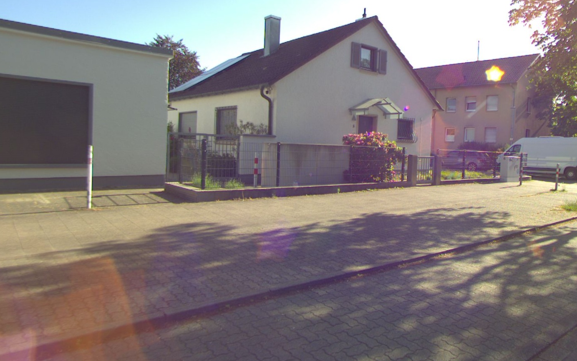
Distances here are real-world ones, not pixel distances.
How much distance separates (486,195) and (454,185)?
218 centimetres

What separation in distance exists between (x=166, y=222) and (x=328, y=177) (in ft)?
21.0

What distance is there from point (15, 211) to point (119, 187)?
3215mm

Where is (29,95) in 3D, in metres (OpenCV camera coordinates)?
(-5.73, -1.82, 9.71)

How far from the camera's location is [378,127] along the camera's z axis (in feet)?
53.2

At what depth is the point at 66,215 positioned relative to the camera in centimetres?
716

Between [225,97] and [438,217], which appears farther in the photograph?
[225,97]

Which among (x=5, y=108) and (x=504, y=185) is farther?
(x=504, y=185)

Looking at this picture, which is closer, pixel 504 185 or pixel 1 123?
pixel 1 123

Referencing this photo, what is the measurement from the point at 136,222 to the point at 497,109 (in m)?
35.0

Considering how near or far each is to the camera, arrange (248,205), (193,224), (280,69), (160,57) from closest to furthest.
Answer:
(193,224) < (248,205) < (160,57) < (280,69)

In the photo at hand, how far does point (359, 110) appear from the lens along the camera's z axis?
614 inches

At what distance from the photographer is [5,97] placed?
9451mm

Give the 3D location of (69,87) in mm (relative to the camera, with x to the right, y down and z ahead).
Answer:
(-5088, -2122, 10122)

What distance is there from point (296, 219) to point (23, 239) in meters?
3.94

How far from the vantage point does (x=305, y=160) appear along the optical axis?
11870 mm

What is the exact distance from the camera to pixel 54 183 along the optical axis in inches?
398

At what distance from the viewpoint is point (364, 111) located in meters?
15.2

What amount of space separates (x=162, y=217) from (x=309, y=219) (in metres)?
2.53

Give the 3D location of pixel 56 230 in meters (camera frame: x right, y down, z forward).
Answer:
(-3.26, 0.66, 6.24)

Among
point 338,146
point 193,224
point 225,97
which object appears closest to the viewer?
point 193,224

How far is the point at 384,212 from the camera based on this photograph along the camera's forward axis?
8.50 metres

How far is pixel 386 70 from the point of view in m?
16.1
